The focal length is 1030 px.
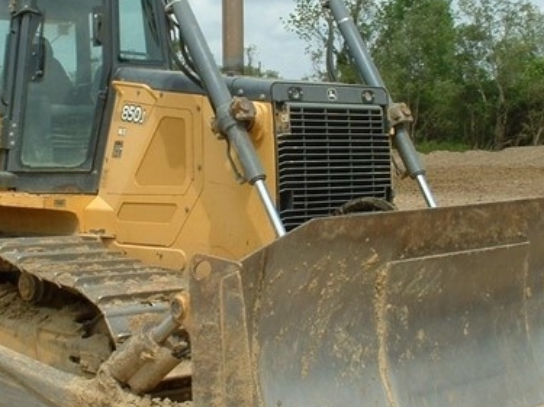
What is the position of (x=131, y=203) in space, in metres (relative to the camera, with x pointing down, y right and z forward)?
(0.00, -0.78, 5.68)

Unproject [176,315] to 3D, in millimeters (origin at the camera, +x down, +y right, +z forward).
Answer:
(440, -377, 4033)

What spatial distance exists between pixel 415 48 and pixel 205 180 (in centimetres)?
3585

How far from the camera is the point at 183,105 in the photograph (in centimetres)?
556

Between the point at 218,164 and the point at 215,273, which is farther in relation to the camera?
the point at 218,164

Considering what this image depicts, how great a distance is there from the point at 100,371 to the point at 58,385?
0.27m

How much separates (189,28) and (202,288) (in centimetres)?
194

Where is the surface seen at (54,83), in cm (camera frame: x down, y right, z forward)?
(-71, -128, 594)

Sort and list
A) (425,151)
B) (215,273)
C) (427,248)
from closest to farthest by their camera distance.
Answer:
(215,273) < (427,248) < (425,151)

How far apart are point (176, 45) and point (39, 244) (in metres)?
1.38

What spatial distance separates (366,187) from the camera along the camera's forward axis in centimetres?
572

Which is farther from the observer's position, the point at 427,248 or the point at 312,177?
the point at 312,177

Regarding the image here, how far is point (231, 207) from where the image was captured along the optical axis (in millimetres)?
5365

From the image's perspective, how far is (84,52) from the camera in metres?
5.88

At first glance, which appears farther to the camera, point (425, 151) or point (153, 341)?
point (425, 151)

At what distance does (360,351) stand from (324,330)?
24 cm

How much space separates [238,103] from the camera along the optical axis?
16.6ft

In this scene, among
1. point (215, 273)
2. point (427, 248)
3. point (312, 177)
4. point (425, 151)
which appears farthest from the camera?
point (425, 151)

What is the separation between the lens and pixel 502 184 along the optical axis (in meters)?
21.8

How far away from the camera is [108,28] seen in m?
5.79

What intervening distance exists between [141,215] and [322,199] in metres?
1.01

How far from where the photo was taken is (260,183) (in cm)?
492

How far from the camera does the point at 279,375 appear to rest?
407 centimetres
